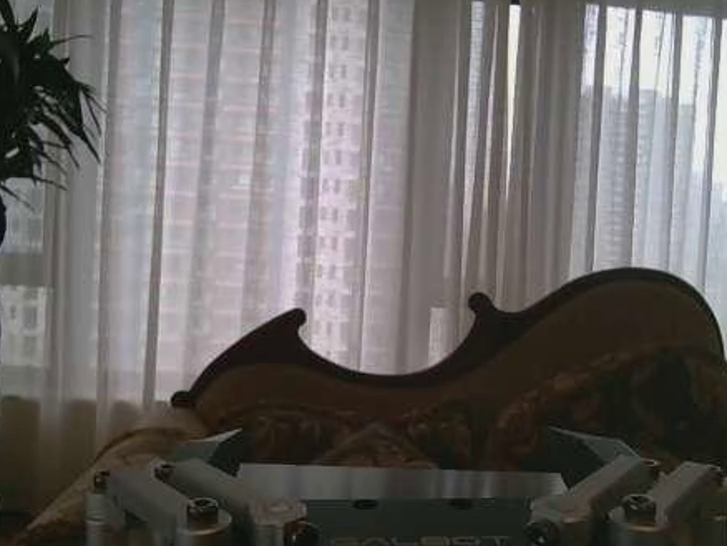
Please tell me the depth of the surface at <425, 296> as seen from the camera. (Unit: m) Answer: 2.53m
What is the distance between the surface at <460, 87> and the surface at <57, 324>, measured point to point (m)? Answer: 1.76m
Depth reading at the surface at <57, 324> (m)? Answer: 2.38m
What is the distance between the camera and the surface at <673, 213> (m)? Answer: 2.66m
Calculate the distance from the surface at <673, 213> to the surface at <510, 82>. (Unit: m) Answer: 0.85m
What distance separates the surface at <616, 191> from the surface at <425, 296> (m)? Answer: 0.89m
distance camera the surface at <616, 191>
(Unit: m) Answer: 2.64m
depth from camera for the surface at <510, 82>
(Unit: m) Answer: 2.60m
